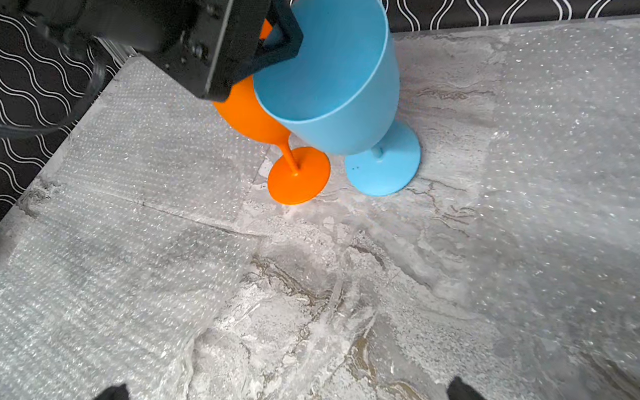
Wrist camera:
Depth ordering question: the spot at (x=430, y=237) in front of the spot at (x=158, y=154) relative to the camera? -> Yes.
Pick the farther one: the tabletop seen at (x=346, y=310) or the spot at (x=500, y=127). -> The spot at (x=500, y=127).
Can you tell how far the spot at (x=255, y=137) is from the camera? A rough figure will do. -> 12 inches.
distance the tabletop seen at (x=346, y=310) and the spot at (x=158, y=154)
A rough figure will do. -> 14 inches.
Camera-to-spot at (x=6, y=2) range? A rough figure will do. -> 5 inches.
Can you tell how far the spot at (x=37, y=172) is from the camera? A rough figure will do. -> 24 inches.
